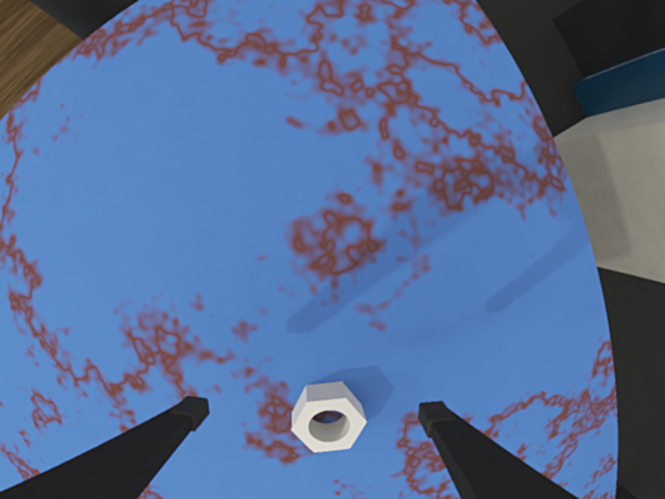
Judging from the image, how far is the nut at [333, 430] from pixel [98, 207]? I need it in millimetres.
168
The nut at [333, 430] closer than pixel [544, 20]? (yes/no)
Yes
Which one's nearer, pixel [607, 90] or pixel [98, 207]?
pixel [98, 207]
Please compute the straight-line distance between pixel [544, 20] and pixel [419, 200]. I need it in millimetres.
1576
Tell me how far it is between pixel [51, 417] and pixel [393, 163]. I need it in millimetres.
267
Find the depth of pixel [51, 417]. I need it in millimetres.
156
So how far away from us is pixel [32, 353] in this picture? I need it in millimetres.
150
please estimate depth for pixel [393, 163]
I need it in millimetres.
156
